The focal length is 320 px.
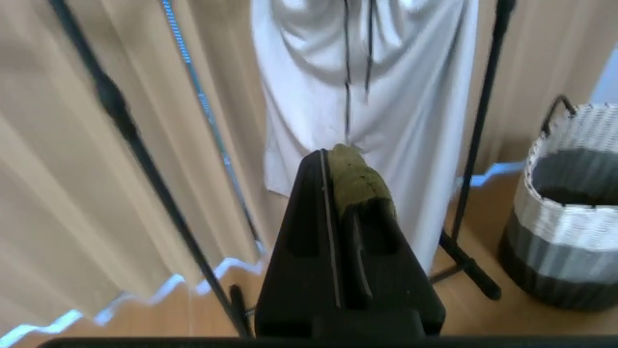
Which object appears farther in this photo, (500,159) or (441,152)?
(500,159)

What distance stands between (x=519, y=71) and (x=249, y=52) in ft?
2.640

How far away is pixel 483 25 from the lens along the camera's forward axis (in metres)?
0.813

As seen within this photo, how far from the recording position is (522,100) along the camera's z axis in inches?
40.55

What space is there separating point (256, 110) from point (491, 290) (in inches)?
34.65

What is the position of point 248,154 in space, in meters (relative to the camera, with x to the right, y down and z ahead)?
(-0.158, -0.053, 0.888)

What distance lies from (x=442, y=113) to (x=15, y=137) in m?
0.796

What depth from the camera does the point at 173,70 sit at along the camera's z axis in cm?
67.1

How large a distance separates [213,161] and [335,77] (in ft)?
1.373

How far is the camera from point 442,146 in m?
0.445

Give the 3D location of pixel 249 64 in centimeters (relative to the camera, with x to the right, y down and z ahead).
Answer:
(-13.4, -26.5, 76.6)

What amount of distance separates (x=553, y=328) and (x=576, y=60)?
83.3cm

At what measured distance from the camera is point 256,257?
1.098 metres

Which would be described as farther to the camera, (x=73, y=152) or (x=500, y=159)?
(x=500, y=159)

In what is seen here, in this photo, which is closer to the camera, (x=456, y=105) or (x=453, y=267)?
(x=456, y=105)

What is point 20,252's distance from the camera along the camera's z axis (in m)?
0.803

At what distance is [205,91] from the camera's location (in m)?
0.729

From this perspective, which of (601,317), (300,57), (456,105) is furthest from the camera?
(601,317)

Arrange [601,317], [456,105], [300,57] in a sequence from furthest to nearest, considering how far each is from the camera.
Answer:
[601,317]
[300,57]
[456,105]

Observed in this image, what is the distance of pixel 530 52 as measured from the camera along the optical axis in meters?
0.915

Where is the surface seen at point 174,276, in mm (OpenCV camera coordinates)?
(-459, 366, 1102)

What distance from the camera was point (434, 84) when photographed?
0.413 meters

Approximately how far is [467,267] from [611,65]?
836 mm
